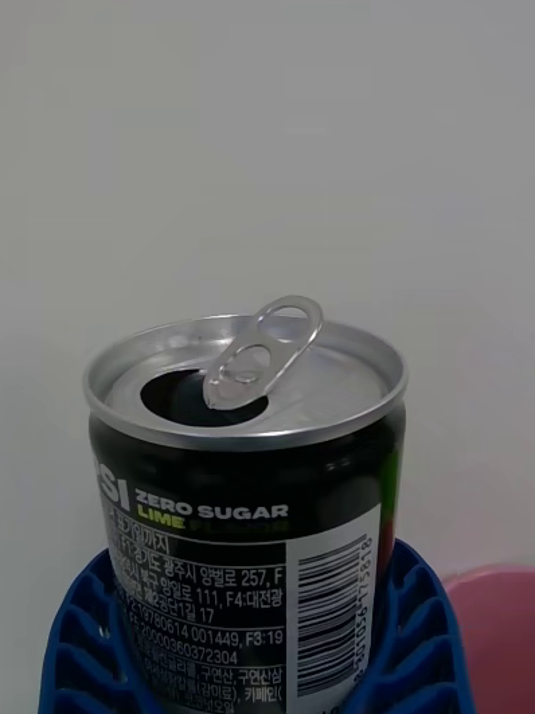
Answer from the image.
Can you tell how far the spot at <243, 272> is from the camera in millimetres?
The spot at <243, 272> appears at a camera distance of 210 millimeters.
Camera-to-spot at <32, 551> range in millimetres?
The spot at <32, 551> lies at roughly 206 millimeters from the camera.
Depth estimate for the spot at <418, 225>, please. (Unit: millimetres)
The camera is separated from the spot at <418, 225> by 233 millimeters.
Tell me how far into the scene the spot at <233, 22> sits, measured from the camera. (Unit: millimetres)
The photo places the spot at <233, 22> at a depth of 186 millimeters.
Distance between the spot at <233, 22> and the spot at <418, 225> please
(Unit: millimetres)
As the crow flies, the spot at <233, 22> to the spot at <418, 225> is 109 millimeters.
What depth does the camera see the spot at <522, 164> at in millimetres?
The spot at <522, 164> lies at roughly 244 millimeters from the camera.
